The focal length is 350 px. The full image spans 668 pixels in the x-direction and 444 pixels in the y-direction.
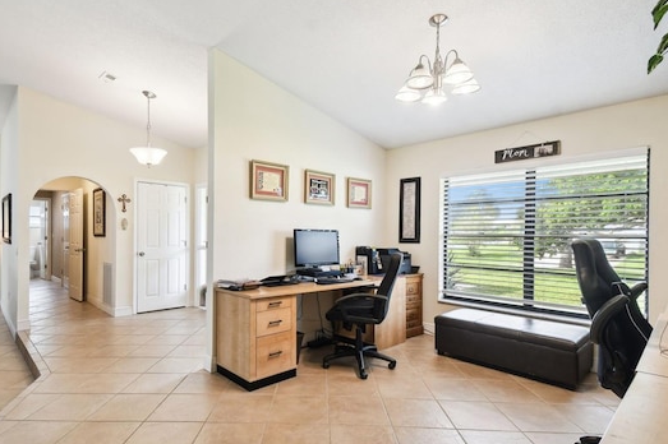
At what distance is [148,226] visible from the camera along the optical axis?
5.15m

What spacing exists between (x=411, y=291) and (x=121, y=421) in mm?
3186

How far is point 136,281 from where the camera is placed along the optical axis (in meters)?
4.98

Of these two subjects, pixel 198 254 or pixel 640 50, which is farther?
pixel 198 254

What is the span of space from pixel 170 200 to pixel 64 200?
389cm

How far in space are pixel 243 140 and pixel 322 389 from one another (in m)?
2.27

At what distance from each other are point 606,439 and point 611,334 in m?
1.36

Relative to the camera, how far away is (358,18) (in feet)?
8.34

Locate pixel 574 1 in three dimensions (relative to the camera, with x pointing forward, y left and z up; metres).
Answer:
(2.28, -1.43, 1.32)

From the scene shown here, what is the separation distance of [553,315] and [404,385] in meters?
1.80

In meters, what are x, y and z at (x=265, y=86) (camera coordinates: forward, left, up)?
(3.44, 0.68, 1.31)

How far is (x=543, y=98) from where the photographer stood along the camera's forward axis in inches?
131

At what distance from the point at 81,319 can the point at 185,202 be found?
2236 mm

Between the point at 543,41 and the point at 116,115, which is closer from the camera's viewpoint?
the point at 543,41

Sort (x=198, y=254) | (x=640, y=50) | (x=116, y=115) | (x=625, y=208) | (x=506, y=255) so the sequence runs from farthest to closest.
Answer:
(x=198, y=254)
(x=116, y=115)
(x=506, y=255)
(x=625, y=208)
(x=640, y=50)

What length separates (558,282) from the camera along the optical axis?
360 cm

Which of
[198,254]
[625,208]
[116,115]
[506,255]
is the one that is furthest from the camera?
[198,254]

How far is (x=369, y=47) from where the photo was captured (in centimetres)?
285

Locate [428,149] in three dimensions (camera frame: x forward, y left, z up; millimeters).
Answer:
(4496, -1149, 884)

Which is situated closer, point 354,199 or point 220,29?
point 220,29

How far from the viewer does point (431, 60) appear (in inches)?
115

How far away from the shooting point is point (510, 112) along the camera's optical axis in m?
3.61

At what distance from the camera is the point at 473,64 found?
2937mm
